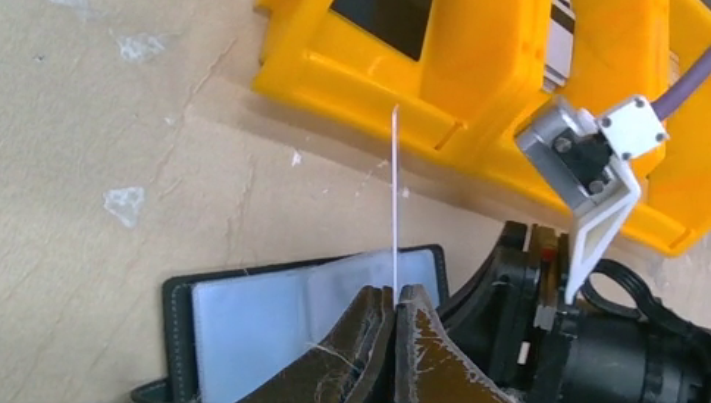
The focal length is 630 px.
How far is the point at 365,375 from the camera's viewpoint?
9.0 centimetres

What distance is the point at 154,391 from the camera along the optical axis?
0.901ft

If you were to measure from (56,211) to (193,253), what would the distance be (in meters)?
0.057

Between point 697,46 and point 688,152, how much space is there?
0.086 meters

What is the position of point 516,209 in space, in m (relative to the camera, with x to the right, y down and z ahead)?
(0.108, 0.005, 0.413)

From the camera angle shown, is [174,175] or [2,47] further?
[174,175]

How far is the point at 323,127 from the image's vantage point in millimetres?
336

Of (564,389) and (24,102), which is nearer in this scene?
(564,389)

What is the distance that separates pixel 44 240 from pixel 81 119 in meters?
0.051

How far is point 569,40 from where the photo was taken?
1.440ft

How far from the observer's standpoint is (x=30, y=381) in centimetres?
25.2

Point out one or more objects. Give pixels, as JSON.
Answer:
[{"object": "credit card", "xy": [395, 190]}]

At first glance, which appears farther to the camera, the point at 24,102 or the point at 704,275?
the point at 704,275

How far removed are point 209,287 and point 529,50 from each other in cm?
19.2

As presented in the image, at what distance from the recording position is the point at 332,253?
13.03 inches

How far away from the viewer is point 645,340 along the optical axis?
238 mm

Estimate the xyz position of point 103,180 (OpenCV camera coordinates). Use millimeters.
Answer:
(-103, -9, 274)

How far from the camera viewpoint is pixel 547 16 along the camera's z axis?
1.061 ft
